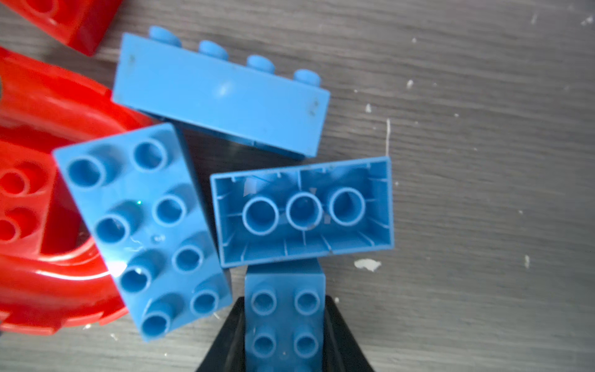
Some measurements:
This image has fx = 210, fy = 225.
I'm trying to figure out how much farther back the surface at (x=432, y=343) is than the small blue brick @ (x=285, y=325). Any idea? Report lengths in cm. Answer in JSON. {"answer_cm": 2.9}
Find the real distance, not the image one, between the surface at (x=436, y=112) and the small blue brick @ (x=285, y=325). Report lengths in cm. Answer in JSON. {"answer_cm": 10.8}
What's the distance to the surface at (x=418, y=239) from the camera position? Report lengths in cm. Answer in JSON. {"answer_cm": 10.1}
How long would a straight line from the surface at (x=292, y=243) to the surface at (x=418, y=239) be? Report lengths in cm. Answer in JSON. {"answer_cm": 6.5}
Which one's further back, the surface at (x=164, y=60) or the surface at (x=436, y=112)? Answer in JSON. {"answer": "surface at (x=436, y=112)"}
What's the length of the vector from the surface at (x=406, y=176) to the surface at (x=164, y=60)? Report lengths in cm. Answer in JSON. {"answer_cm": 10.5}
What's the straight distance from the surface at (x=56, y=177) over to the surface at (x=432, y=343)? Report lengths in cm. Answer in JSON. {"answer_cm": 18.1}
Give me the range from the camera to the surface at (x=292, y=243). Report lengths in cm. Answer in JSON. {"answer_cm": 8.2}
